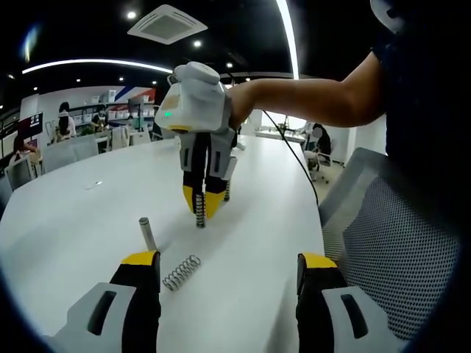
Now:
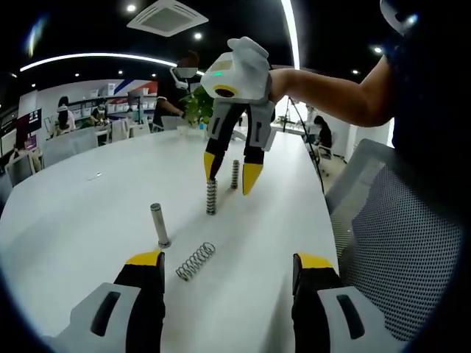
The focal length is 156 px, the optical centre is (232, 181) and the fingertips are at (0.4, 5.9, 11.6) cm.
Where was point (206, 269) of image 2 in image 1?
[192, 280]
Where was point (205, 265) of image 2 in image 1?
[191, 277]
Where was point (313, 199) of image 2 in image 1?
[307, 210]
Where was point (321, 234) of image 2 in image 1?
[314, 244]
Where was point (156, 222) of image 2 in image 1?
[145, 235]
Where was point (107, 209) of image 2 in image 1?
[103, 218]
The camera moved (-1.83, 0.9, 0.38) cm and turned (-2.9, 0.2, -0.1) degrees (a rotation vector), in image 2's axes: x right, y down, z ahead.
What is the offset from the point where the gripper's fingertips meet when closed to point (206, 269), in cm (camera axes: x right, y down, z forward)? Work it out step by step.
Same point in image 1: (192, 280)
Lens distortion: too large to triangulate
Depth by eye ≈ 14.5 cm
Right of the camera ≈ -2.8 cm
Down from the camera ≈ 9.3 cm
From the fingertips = (right, down, depth) - fingertips = (-2.8, 9.3, 14.5) - (0.4, 5.9, 11.6) = (-3.2, 3.4, 2.9) cm
Between the fingers? no
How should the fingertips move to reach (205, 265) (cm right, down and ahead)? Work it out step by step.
Same point in image 1: (191, 277)
Lens distortion: too large to triangulate
Depth by eye ≈ 14.9 cm
Right of the camera ≈ -2.9 cm
Down from the camera ≈ 9.1 cm
From the fingertips = (right, down, depth) - fingertips = (-2.9, 9.1, 14.9) - (0.4, 5.9, 11.6) = (-3.3, 3.2, 3.3) cm
Between the fingers? no
